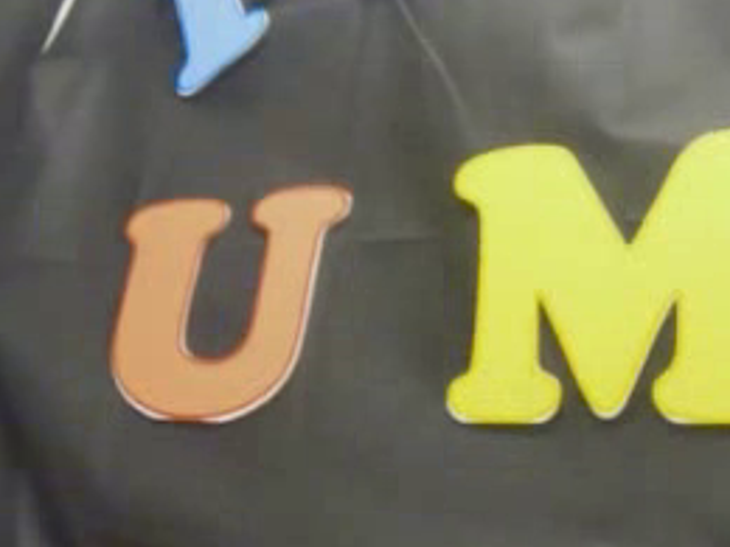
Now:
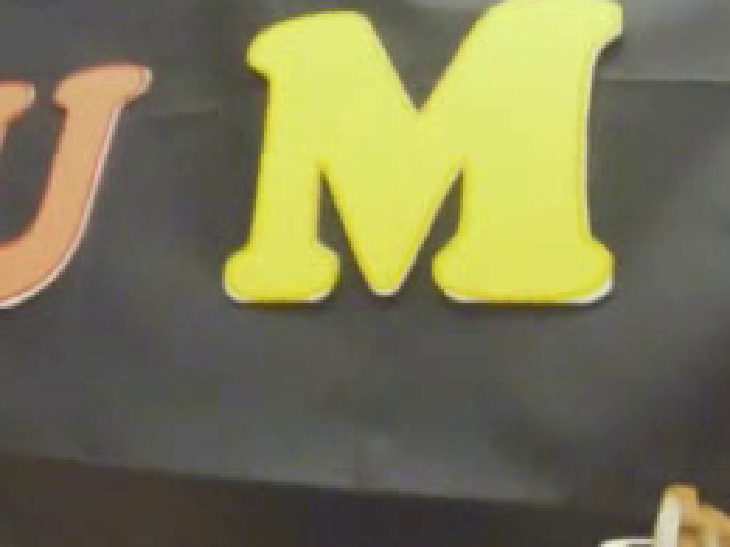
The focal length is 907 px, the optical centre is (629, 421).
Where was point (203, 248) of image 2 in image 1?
[424, 370]
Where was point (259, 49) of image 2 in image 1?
[465, 178]
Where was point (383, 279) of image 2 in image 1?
[605, 403]
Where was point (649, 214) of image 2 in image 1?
out of view
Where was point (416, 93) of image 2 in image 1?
[625, 227]
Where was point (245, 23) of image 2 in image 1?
[445, 151]
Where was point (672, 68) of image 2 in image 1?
out of view
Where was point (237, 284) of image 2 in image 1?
[462, 407]
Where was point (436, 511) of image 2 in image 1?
out of view
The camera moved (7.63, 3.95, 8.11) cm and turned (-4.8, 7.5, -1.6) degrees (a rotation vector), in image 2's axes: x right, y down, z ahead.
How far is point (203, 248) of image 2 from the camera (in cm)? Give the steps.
Match in image 1: (424, 370)
Lens distortion: too large to triangulate
Depth ~ 71.9 cm
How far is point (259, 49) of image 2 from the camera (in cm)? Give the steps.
Match in image 1: (465, 178)
Lens distortion: too large to triangulate
Depth ~ 72.9 cm
